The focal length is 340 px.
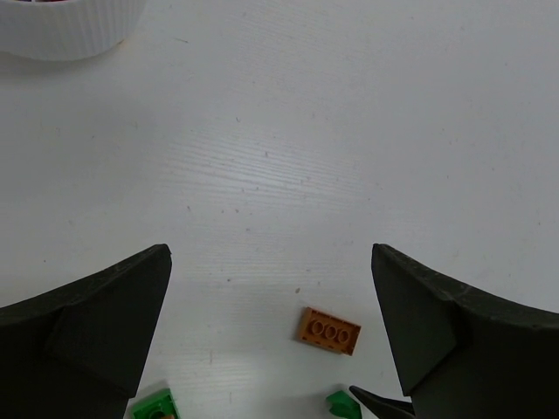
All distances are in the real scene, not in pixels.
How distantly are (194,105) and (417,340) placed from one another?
10.59 inches

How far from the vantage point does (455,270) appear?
42.4cm

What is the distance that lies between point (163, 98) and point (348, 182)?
198mm

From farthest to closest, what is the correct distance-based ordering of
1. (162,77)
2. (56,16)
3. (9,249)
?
1. (162,77)
2. (9,249)
3. (56,16)

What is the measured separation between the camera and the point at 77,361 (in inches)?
3.32

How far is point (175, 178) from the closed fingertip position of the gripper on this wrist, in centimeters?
17.4

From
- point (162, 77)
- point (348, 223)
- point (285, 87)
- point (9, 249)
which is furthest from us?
point (348, 223)

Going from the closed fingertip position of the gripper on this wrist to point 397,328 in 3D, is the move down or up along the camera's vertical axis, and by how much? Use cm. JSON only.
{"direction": "down", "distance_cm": 2.3}

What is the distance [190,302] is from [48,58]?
8.46 inches

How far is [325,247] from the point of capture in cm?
35.1

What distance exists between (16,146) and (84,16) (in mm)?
113

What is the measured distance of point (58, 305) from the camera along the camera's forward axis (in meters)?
0.082

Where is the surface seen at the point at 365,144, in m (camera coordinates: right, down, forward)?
(0.092, -0.077, 0.375)

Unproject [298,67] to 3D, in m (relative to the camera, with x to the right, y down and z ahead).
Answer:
(0.016, -0.148, 0.344)

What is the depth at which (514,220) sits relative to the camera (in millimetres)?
474

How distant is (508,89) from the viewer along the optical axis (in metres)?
0.477

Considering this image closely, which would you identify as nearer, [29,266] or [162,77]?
[29,266]

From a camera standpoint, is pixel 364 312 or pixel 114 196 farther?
pixel 364 312

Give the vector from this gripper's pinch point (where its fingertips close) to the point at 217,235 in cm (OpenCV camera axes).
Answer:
(-5.2, 0.2, 15.7)

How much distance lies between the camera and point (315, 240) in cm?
34.7

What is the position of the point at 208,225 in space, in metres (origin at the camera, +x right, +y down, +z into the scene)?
(-0.065, 0.010, 0.304)

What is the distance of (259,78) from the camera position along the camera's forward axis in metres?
0.328

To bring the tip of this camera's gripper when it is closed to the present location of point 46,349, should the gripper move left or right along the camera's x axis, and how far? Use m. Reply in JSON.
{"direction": "left", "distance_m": 0.045}

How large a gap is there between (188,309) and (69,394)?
0.219 meters

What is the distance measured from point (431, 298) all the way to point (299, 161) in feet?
0.863

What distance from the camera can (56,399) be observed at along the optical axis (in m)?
0.077
